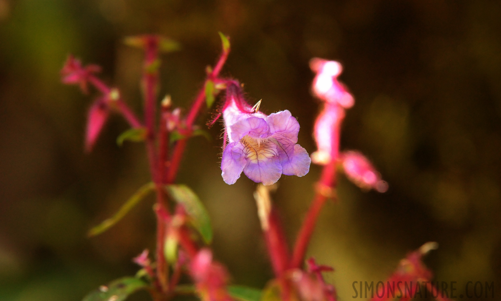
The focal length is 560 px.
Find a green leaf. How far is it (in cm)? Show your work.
Pixel: (123, 210)
Edge pixels: (89, 236), (154, 183)
Apparent span = √((154 - 89)² + (236 - 183)²) = 84 px
Real span ≈ 3.0 cm
Distance from the camera = focal length × real span / apparent span = 560 × 3.0 / 84 = 20.0 cm
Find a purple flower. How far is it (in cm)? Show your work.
Pixel: (260, 143)
Edge pixels: (223, 109), (302, 175)
Apparent span = √((302 - 223)² + (175 - 109)²) = 103 px
Real span ≈ 3.1 cm
Distance from the camera = focal length × real span / apparent span = 560 × 3.1 / 103 = 16.9 cm
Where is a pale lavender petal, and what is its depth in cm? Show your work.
Pixel: (232, 162)
Edge pixels: (229, 184), (236, 142)
Apparent span = √((236 - 229)² + (184 - 142)²) = 43 px
Real span ≈ 1.3 cm
Distance from the camera = focal length × real span / apparent span = 560 × 1.3 / 43 = 16.9 cm
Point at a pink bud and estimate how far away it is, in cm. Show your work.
Pixel: (327, 133)
Edge pixels: (320, 164), (333, 104)
Apparent span = √((333 - 320)² + (164 - 104)²) = 61 px
Real span ≈ 2.6 cm
Distance from the camera = focal length × real span / apparent span = 560 × 2.6 / 61 = 23.9 cm
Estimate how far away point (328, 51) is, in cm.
30.4
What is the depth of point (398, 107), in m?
0.292
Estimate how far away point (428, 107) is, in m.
0.285
